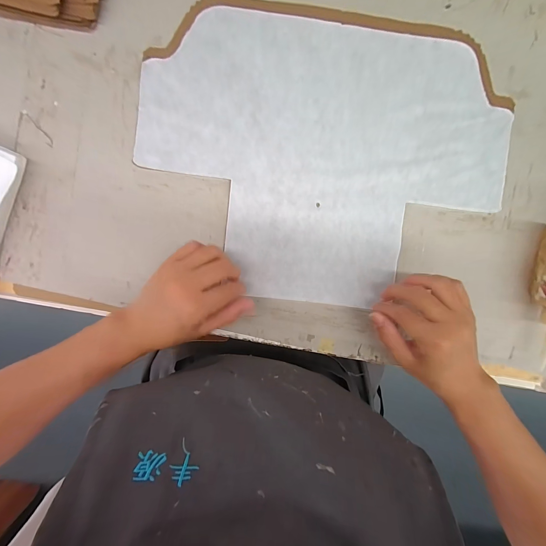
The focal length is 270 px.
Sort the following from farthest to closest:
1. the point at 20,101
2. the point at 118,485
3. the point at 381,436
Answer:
the point at 20,101 > the point at 381,436 > the point at 118,485

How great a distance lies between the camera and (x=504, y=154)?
12.25 inches

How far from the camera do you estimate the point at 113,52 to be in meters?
0.292

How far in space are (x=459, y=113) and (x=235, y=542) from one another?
1.433 ft

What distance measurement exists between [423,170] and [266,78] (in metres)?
0.206

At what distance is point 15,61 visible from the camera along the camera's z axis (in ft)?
0.942

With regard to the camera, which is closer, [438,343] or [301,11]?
[438,343]

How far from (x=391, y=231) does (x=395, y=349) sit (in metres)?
0.136

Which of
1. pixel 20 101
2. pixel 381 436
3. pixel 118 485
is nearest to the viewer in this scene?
pixel 118 485

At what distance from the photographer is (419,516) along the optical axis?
0.181 meters

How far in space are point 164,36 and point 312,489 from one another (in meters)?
0.437

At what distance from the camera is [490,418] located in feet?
0.875

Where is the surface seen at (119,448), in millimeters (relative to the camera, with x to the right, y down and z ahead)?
(-98, 112, 170)

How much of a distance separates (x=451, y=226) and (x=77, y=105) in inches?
17.54

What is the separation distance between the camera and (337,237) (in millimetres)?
320

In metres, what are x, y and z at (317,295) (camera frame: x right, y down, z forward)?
(0.054, 0.027, 0.325)

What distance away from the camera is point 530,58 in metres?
0.302

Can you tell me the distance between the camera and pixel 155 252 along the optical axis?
12.53 inches

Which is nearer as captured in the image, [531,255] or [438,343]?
[438,343]

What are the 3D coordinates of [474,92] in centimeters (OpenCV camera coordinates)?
(22.8, -20.4, 30.7)

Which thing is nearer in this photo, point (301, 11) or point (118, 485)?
point (118, 485)

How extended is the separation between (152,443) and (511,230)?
421 mm

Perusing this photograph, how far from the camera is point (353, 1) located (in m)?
0.297
